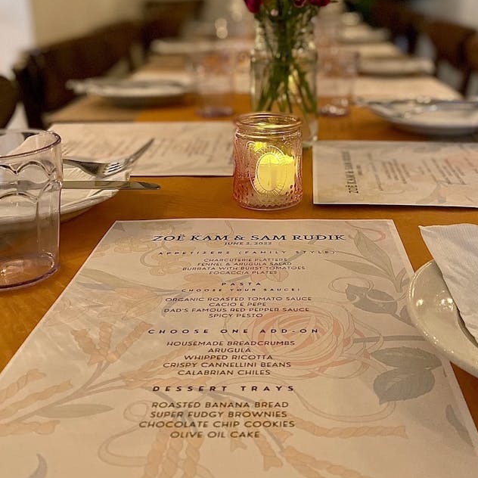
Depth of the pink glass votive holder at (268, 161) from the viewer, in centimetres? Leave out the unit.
74.1

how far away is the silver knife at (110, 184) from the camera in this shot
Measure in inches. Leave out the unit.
29.6

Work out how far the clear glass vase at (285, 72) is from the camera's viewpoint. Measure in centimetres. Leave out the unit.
90.2

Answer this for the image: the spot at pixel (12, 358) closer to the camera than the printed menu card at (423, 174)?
yes

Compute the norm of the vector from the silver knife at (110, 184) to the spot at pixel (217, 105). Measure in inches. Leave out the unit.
14.0

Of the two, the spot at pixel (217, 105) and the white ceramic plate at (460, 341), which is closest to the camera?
white ceramic plate at (460, 341)

